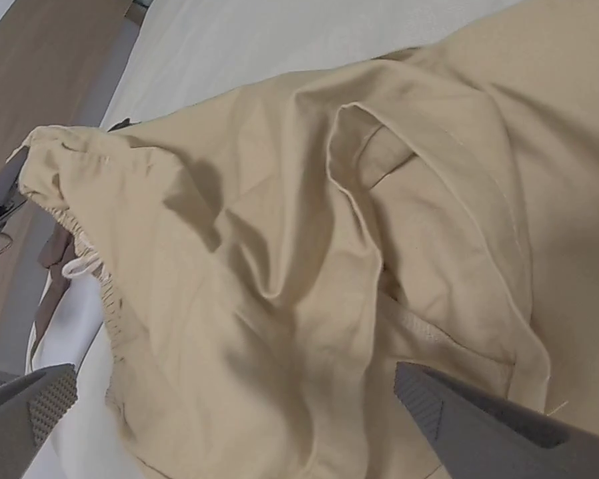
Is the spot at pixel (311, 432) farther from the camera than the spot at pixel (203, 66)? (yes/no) No.
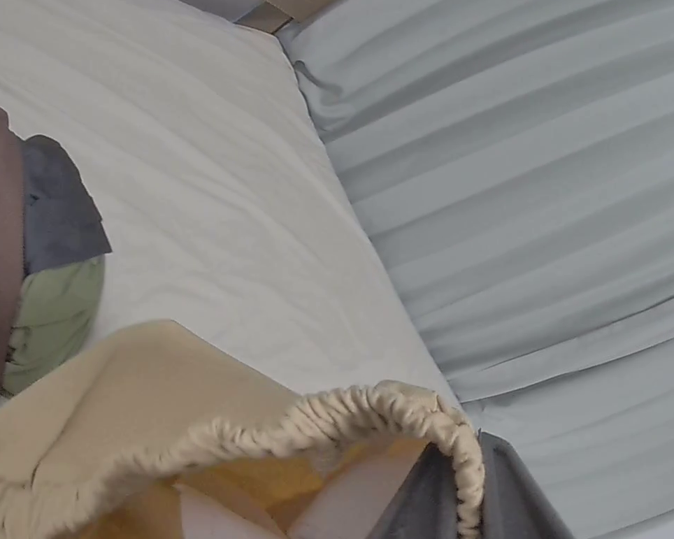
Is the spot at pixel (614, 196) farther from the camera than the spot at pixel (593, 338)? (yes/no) No.
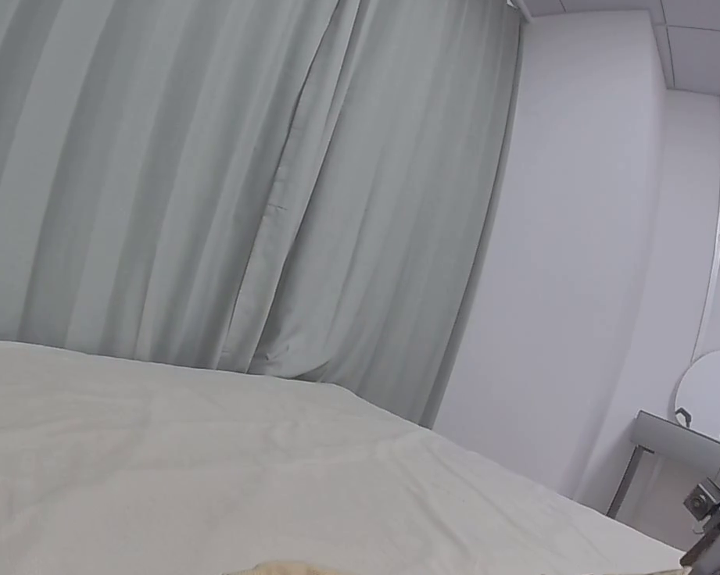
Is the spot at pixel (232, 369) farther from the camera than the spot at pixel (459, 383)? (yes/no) No.
